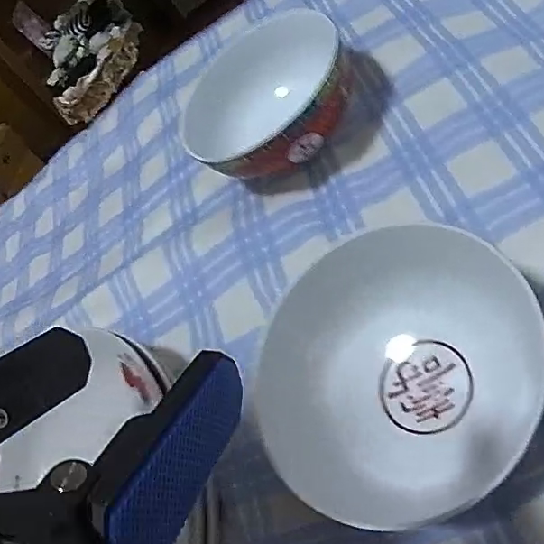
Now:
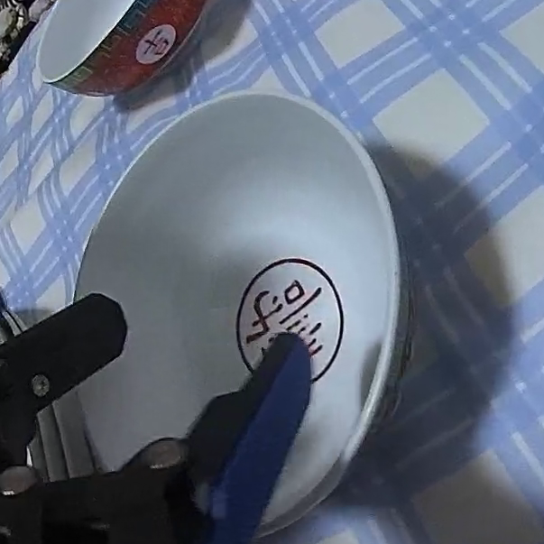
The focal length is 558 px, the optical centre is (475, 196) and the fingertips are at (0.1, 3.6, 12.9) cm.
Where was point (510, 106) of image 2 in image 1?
out of view
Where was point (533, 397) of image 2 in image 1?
out of view
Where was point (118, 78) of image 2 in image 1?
[265, 168]
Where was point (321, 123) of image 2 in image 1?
[484, 251]
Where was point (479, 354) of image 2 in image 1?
out of view
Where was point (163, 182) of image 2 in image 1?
[342, 274]
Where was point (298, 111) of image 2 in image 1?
[465, 241]
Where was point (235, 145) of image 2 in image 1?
[409, 259]
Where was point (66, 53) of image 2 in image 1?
[217, 139]
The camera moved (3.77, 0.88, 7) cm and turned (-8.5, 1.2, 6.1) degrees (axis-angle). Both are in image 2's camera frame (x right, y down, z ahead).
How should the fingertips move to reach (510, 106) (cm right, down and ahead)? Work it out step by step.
Same point in image 1: out of view, so can't triangulate
Depth by eye ≈ 16.5 cm
Right of the camera = (x - centre x) · depth / focal length = (510 - 475) · 16.5 / 558 = 1.0 cm
Down from the camera = (y - centre y) · depth / focal length = (106 - 196) · 16.5 / 558 = -2.7 cm
From the fingertips = (right, down, depth) - fingertips = (1.0, -2.7, 16.5) - (0.1, 3.6, 12.9) = (0.9, -6.3, 3.6) cm
Between the fingers? no
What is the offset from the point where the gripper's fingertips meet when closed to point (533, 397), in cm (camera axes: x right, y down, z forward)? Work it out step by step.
Same point in image 1: out of view, so can't triangulate
Depth by eye ≈ 13.1 cm
Right of the camera ≈ 1.4 cm
Down from the camera ≈ 5.0 cm
From the fingertips = (right, down, depth) - fingertips = (1.4, 5.0, 13.1) - (0.1, 3.6, 12.9) = (1.3, 1.4, 0.2) cm
Between the fingers? maybe
